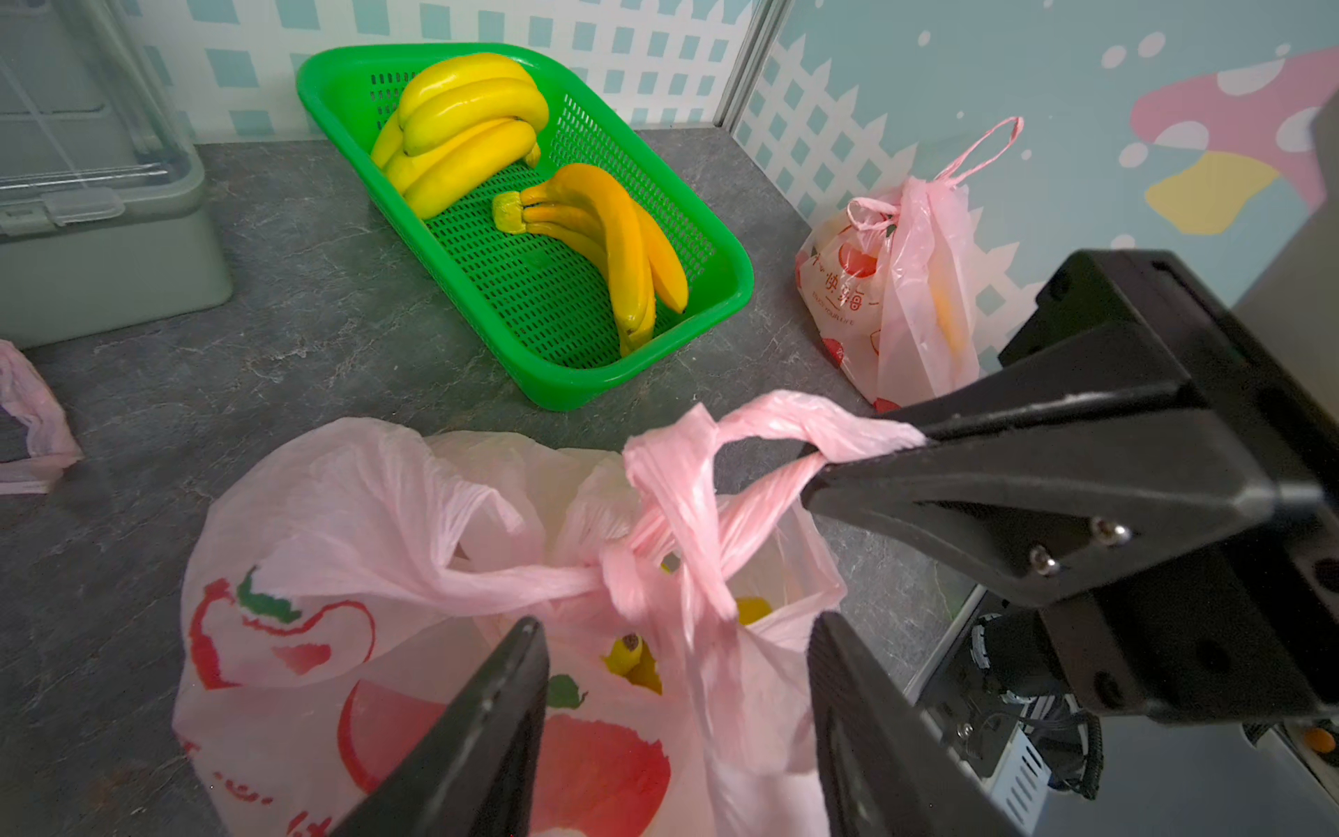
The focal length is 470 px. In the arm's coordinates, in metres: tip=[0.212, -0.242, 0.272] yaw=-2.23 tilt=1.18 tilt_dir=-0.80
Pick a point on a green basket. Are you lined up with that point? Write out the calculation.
Green basket: pixel (565, 392)
Going straight down, the gripper lands at: (539, 764)
Error right in the picture ≈ -0.027 m, ignoring height (the point only appears right of the landing spot because of the viewpoint)
Error up in the picture ≈ 0.189 m
Picture right, in the arm's axes = (cos(yaw), sin(yaw)) = (cos(-2.23), sin(-2.23)) = (-0.612, -0.790)
Picture up, in the arm's axes = (-sin(yaw), cos(yaw)) = (0.790, -0.612)
Move = error right * picture right + error up * picture up = -0.027 * (-0.612, -0.790) + 0.189 * (0.790, -0.612) = (0.166, -0.094) m
Target = tip + move = (0.212, -0.242) + (0.166, -0.094) = (0.378, -0.336) m
Distance to move = sqrt(0.166^2 + (-0.094)^2) = 0.191 m
Lined up (within 0.02 m)? 0.191 >= 0.02, so no
